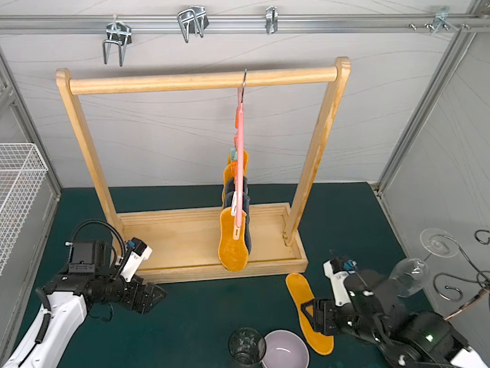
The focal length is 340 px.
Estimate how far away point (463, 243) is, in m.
0.687
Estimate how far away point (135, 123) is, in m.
1.073
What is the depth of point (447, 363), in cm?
47.0
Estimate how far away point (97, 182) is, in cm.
79.6
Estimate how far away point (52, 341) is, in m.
0.488
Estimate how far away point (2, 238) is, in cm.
64.8
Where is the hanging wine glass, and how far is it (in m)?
(438, 242), 0.680 m
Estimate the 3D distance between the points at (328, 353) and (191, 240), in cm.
53.4
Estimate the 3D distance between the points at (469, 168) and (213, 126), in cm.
69.5
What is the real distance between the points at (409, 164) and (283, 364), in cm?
77.5
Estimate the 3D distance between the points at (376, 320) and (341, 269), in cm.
13.3
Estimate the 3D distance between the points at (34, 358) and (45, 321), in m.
0.066
